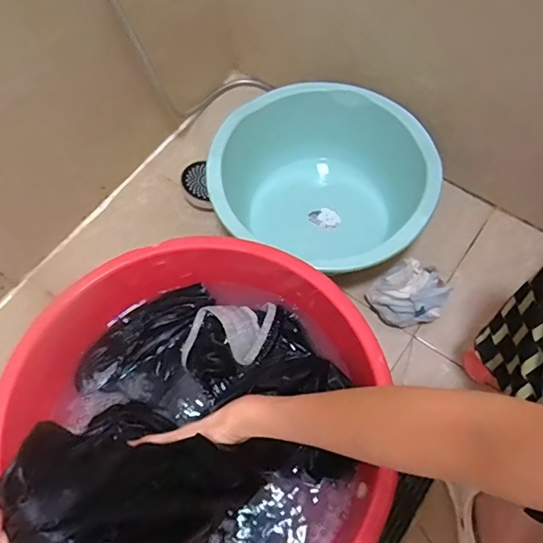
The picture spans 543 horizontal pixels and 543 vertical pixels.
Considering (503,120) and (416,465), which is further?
(503,120)

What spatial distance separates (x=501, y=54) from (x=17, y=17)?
694mm

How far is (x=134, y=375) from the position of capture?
711 mm

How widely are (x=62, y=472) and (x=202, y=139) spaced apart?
819 mm

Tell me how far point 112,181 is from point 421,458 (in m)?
0.808

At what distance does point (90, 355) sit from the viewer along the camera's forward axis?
0.730 meters

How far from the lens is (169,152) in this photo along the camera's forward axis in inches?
39.72

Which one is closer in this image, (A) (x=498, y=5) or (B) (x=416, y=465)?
(B) (x=416, y=465)

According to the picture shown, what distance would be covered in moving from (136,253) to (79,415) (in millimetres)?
249

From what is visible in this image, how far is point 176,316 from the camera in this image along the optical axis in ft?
2.497

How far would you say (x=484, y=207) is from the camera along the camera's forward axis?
927mm

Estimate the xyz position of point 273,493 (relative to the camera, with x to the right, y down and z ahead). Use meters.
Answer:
(0.003, 0.297, 0.642)

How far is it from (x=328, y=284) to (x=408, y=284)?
18.5cm

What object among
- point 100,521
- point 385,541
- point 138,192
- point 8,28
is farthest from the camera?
point 138,192

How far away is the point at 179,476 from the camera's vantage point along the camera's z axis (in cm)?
40.5

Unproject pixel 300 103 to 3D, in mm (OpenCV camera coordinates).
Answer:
(50, -297, 849)

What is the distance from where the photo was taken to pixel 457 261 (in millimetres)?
941

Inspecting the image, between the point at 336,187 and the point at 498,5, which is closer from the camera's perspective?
the point at 498,5

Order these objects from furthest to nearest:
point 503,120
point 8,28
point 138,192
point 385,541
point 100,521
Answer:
point 138,192 > point 503,120 > point 385,541 > point 8,28 > point 100,521

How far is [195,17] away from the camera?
0.924 metres

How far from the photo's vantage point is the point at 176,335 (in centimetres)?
74.4

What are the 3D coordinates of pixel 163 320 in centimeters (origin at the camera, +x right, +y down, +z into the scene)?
(-16.9, 7.7, 75.5)

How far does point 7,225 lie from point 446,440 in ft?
2.578
